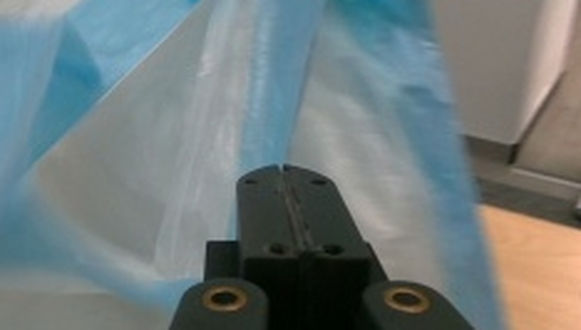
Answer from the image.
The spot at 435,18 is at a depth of 177 cm.
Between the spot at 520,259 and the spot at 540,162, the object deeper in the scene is the spot at 540,162.
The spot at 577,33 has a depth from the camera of 301 cm.
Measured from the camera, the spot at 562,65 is 233 cm away.
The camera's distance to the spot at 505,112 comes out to 180 cm.
